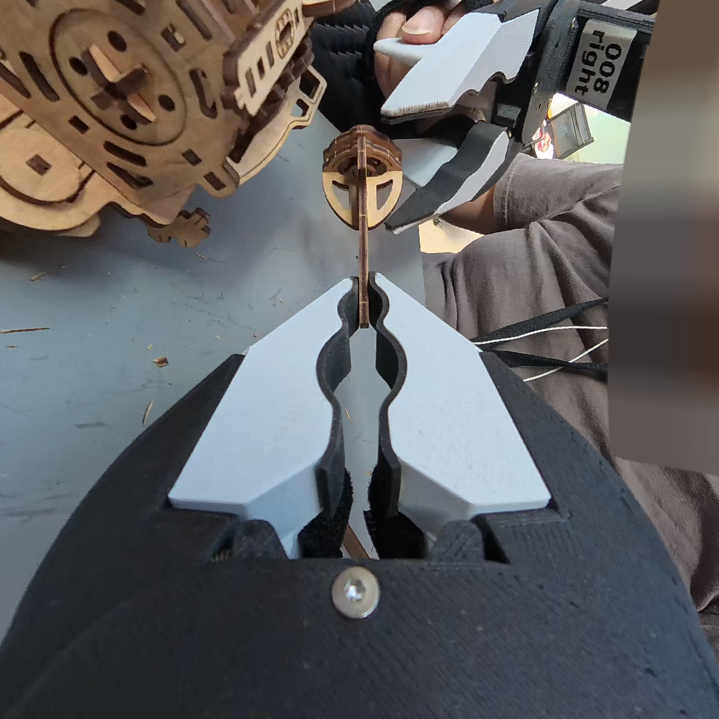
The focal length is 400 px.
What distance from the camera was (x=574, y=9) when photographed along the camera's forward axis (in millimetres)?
181

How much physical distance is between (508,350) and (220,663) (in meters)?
0.325

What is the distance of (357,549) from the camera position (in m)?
0.197

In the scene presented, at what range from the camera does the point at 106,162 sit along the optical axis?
88 millimetres

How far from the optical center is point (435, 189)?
0.602 feet

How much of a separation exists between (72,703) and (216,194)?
0.087m

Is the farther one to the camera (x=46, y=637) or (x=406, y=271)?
(x=406, y=271)

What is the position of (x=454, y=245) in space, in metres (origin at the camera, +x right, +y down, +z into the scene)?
(0.156, -0.190, 0.625)

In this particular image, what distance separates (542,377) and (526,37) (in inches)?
9.13

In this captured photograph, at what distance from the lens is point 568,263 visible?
0.332 m

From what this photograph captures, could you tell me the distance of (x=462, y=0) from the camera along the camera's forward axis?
0.519ft

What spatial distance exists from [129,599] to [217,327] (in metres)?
0.106

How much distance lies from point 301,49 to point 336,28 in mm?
167

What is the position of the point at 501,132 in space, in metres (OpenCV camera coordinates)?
(0.075, -0.120, 0.194)

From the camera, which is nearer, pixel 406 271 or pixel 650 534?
pixel 650 534

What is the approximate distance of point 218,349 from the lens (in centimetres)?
15.1

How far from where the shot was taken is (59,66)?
70 mm

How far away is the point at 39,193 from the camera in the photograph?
7.8 centimetres

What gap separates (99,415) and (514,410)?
0.109 meters

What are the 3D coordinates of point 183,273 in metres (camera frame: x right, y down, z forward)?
(-0.062, -0.032, 0.141)
